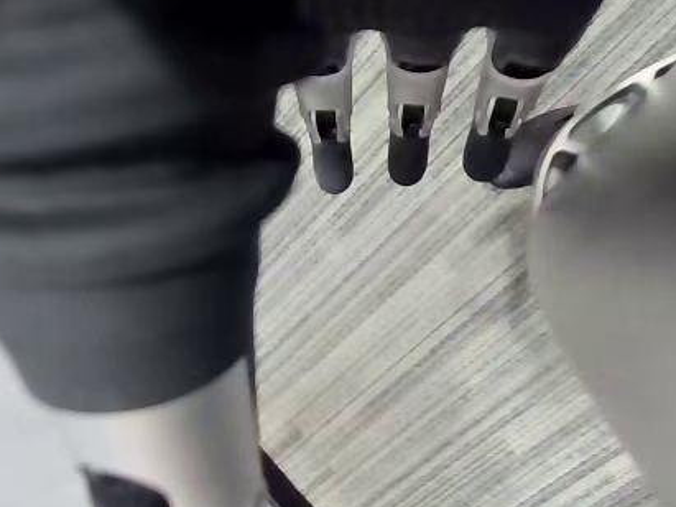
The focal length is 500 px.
Measured from the camera, the surface at column 91, row 417 is 2.6 inches away.
Between the surface at column 226, row 473 and the surface at column 520, row 405, the lens is nearest to the surface at column 226, row 473.
Of the surface at column 518, row 420 and the surface at column 55, row 7, the more distant from the viewpoint is the surface at column 518, row 420.
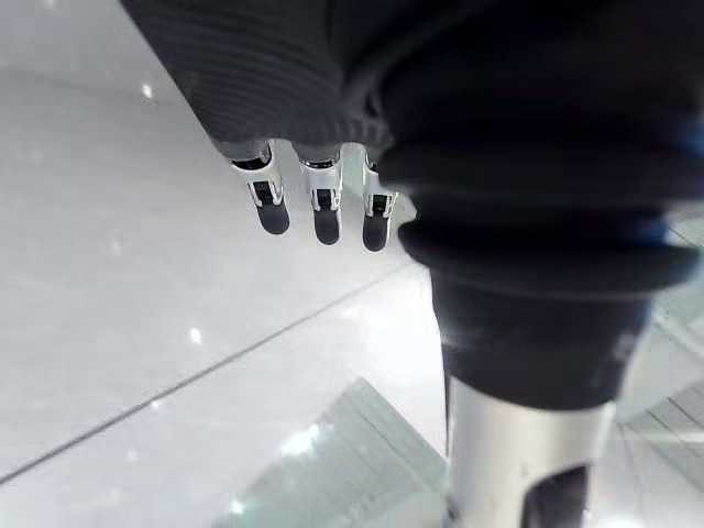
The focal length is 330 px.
Measured from the camera, the surface at column 294, row 108 is 2.7 inches away.
Between the surface at column 329, row 358 and the surface at column 458, row 174, the lens is nearest to the surface at column 458, row 174.
Of the surface at column 350, row 360 and the surface at column 606, row 266, the more distant from the viewpoint is the surface at column 350, row 360.
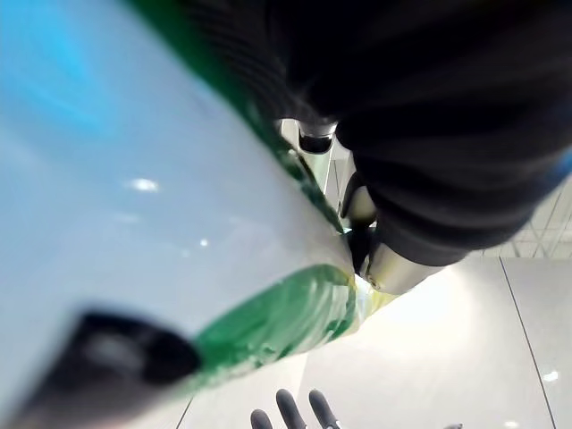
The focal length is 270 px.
Measured from the camera, the surface at column 27, row 383 is 1.5 inches away.
Between the surface at column 74, row 165 and the surface at column 286, row 170, the lens is nearest to the surface at column 74, row 165.
Of the surface at column 24, row 349 and the surface at column 433, row 193, the more distant from the viewpoint is the surface at column 433, row 193.
